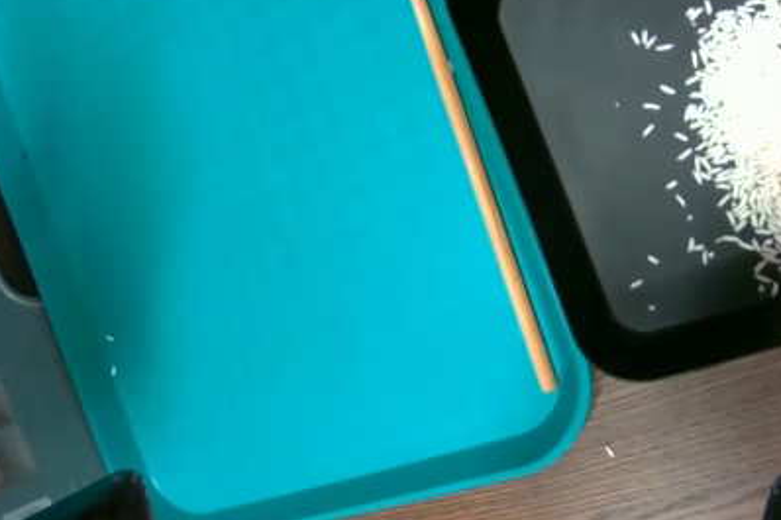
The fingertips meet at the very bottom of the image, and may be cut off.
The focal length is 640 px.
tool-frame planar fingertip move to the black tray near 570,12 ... 5cm to the right; 6cm up.
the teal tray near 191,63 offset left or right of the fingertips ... 14cm to the left.
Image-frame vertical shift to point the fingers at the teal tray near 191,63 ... Up.
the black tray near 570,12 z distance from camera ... 27cm.
